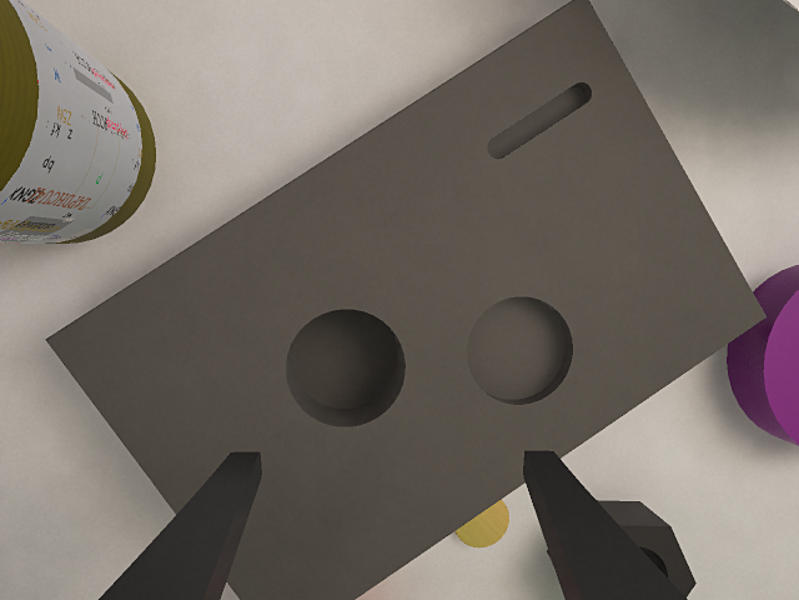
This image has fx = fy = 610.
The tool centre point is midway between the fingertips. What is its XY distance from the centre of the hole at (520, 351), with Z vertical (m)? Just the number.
0.046
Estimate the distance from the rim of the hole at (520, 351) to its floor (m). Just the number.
0.006
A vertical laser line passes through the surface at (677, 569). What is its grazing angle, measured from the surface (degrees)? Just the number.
90
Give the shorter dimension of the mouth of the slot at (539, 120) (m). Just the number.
0.006
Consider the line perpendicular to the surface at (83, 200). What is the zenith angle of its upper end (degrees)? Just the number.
90
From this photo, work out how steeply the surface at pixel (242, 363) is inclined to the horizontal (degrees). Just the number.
0
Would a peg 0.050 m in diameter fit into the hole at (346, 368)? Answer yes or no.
no
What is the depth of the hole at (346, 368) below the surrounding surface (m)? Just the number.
0.021
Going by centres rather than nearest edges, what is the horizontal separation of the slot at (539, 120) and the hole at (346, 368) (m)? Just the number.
0.092
